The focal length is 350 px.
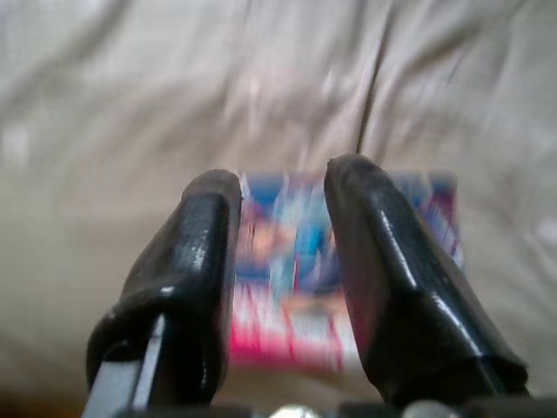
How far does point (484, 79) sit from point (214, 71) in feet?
0.937

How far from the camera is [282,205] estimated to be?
0.322 meters

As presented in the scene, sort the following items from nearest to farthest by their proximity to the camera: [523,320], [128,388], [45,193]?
[128,388]
[523,320]
[45,193]

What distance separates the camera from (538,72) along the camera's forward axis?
35.7 centimetres

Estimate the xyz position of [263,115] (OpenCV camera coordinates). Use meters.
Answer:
(-0.012, -0.091, 0.357)

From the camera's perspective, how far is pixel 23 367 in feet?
0.987

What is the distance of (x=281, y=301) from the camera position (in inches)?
11.50

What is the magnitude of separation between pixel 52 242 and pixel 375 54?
0.377m

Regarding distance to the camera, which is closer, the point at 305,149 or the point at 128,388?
the point at 128,388

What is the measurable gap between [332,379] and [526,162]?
263 mm

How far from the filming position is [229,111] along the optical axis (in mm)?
362

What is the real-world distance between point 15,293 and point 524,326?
430 millimetres

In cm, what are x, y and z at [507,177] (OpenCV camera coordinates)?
(21.5, -2.5, 31.7)

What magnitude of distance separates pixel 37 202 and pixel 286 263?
0.824 feet

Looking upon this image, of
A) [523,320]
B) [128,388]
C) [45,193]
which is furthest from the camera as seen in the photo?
[45,193]

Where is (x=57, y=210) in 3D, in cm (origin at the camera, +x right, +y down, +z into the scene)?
(-20.9, 0.6, 33.8)

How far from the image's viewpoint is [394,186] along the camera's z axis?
0.246 ft

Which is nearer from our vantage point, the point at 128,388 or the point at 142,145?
the point at 128,388

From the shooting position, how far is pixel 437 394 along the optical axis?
6.7 cm

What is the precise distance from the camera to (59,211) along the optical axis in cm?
33.8

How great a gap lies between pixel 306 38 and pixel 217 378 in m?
0.391

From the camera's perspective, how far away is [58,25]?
0.423m
